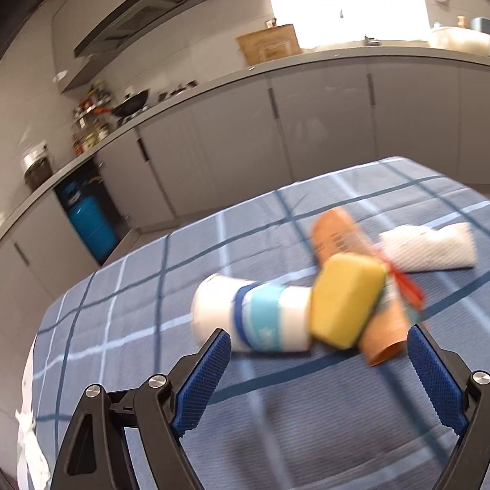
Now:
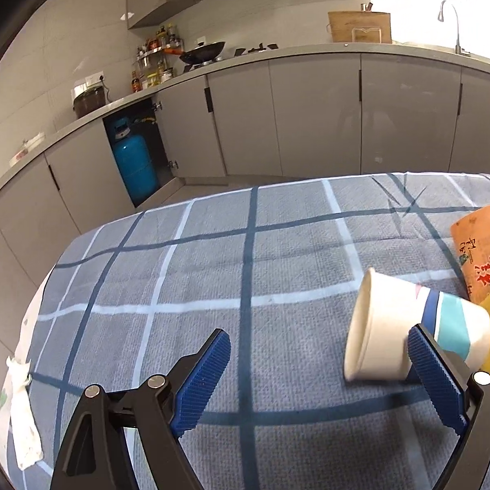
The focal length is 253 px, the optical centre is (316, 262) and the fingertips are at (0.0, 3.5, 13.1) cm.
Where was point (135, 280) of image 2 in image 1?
[92, 329]
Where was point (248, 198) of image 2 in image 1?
[162, 246]
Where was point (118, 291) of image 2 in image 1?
[82, 340]
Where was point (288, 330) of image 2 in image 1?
[183, 343]
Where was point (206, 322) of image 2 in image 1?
[136, 348]
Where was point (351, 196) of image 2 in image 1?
[236, 223]
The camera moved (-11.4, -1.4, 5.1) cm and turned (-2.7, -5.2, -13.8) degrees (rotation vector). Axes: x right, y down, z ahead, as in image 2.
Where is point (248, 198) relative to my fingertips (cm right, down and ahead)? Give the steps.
Same point in image 1: (162, 246)
Lens distortion: too large to triangulate
Depth by eye: about 34.1 cm
Right of the camera: about -9.7 cm
Down from the camera: about -9.0 cm
From the fingertips = (right, down, depth) - fingertips = (-9.7, -9.0, 34.1) - (0.0, 3.5, 13.1) = (-9.7, -12.5, 21.0) cm
Would the fingertips close on that exact spot? no
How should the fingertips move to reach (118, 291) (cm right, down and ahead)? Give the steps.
Same point in image 1: (82, 340)
Lens distortion: too large to triangulate
Depth by eye: about 22.7 cm
Right of the camera: about -23.2 cm
Down from the camera: about 3.4 cm
From the fingertips = (right, down, depth) - fingertips = (-23.2, 3.4, 22.7) - (0.0, 3.5, 13.1) = (-23.2, -0.1, 9.6) cm
Would the fingertips close on that exact spot? no
